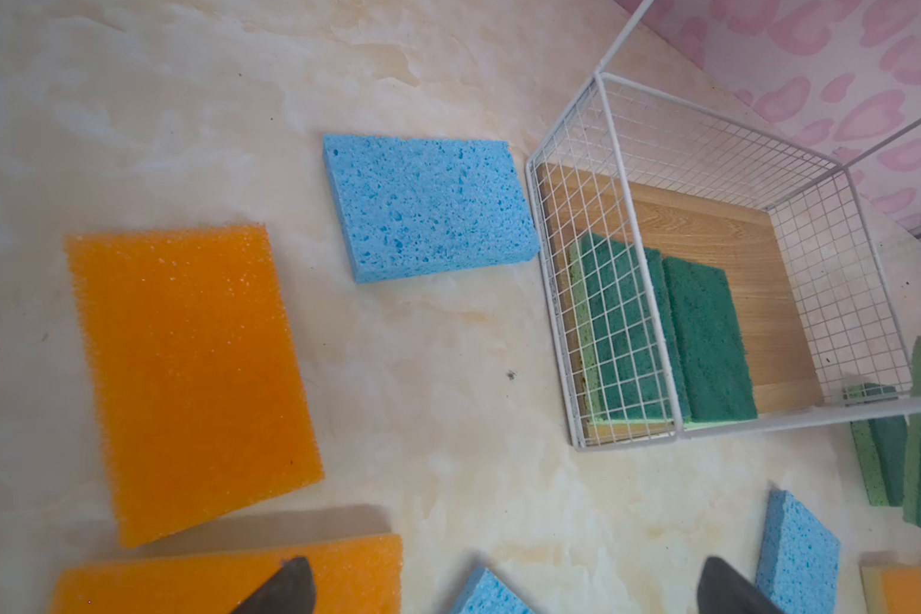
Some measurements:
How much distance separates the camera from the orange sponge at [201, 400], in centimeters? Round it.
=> The camera sees the orange sponge at [201, 400] at a depth of 16 centimeters.
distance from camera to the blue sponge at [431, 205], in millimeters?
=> Measured from the camera, the blue sponge at [431, 205] is 235 millimeters away.
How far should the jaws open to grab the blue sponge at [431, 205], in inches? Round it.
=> The width of the blue sponge at [431, 205] is 3 inches.
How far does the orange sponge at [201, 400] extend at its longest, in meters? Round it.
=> Tip to tip, the orange sponge at [201, 400] measures about 0.11 meters.
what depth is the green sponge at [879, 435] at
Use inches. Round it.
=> Along the camera's viewing axis, the green sponge at [879, 435] is 16 inches out.
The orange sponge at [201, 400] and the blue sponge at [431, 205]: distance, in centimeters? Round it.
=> The actual distance between the orange sponge at [201, 400] and the blue sponge at [431, 205] is close to 15 centimeters.
